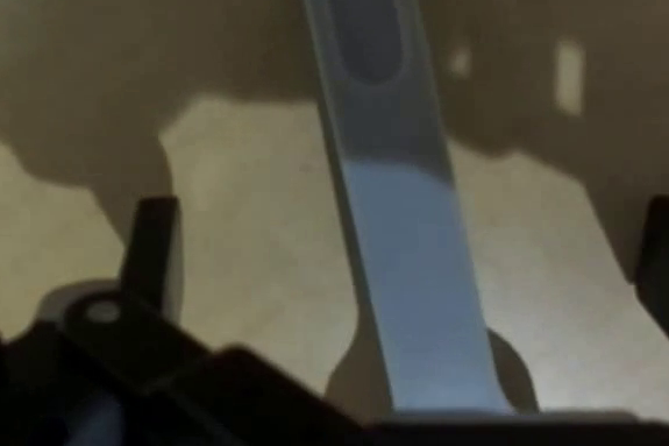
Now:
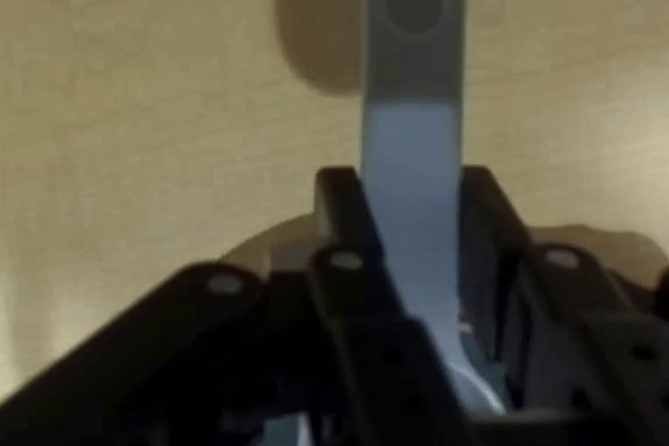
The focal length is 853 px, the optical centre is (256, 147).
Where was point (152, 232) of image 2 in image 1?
out of view
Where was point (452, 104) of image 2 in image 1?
moved
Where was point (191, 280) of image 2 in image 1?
on the gripper
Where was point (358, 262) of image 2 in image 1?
on the gripper
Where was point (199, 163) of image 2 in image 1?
out of view
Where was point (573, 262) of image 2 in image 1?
on the gripper
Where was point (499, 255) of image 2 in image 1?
on the gripper
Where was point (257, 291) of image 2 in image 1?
on the gripper
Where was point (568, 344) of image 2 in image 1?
on the gripper
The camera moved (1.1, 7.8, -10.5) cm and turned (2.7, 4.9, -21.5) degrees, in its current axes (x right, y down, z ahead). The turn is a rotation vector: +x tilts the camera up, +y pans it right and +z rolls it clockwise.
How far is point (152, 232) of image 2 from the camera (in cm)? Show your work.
In image 1: out of view, so can't triangulate
Depth by eye ≈ 28.4 cm
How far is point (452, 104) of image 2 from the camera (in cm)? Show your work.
In image 1: it moved, so can't triangulate
Depth by eye ≈ 16.6 cm
